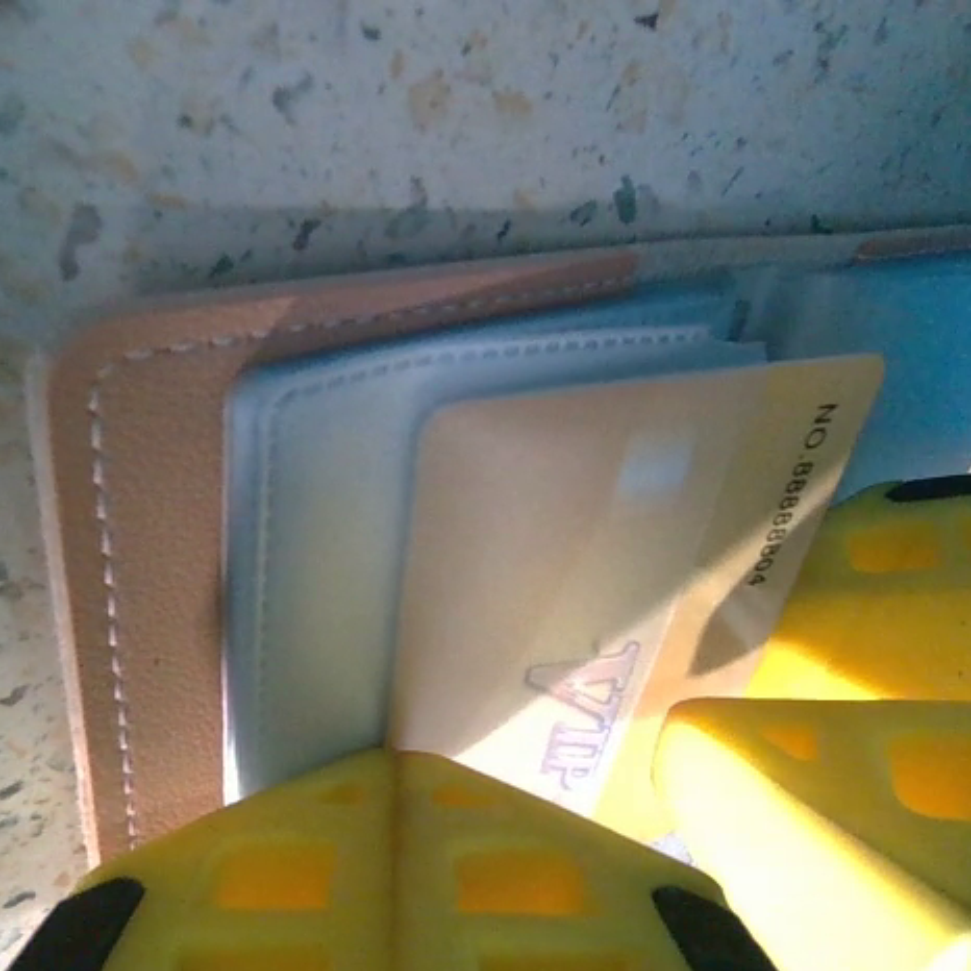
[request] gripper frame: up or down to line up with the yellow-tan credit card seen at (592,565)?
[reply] up
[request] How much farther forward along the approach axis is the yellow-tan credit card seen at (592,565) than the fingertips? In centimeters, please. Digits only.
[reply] 0.9
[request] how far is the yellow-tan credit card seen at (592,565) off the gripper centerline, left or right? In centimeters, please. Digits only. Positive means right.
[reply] +2.2
